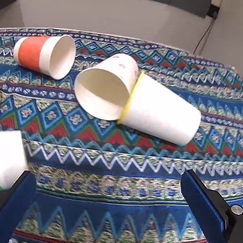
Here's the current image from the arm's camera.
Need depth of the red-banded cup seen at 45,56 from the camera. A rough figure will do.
0.23 metres.
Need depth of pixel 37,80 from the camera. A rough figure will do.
0.26 metres.
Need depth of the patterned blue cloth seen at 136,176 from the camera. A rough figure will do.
0.20 metres.
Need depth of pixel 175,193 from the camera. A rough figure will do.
0.19 metres.
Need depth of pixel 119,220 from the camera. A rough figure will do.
0.16 metres.
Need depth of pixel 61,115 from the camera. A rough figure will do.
0.23 metres.
